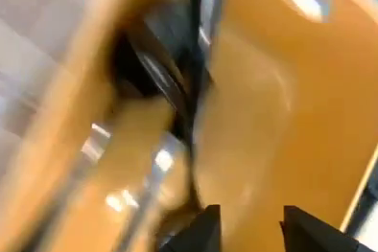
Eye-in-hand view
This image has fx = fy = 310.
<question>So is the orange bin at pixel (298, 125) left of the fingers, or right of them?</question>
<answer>Right</answer>
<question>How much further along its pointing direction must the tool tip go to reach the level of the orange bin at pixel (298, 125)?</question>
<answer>8.0 centimeters</answer>
